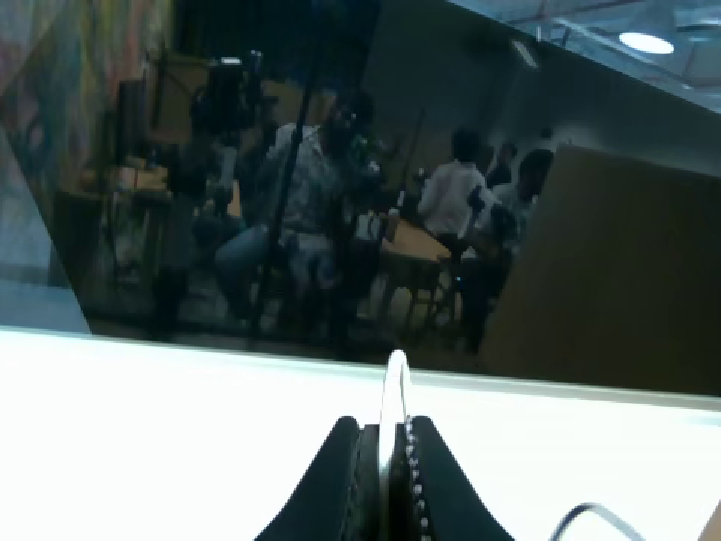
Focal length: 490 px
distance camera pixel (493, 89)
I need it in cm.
55.6 centimeters.

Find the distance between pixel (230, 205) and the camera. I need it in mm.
536 millimeters.

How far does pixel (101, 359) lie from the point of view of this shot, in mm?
513 millimeters.

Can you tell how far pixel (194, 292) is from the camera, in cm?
55.9 centimeters.

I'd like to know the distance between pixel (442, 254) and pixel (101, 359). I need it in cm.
40.0 centimeters.

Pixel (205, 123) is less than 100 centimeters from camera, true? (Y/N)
Y.

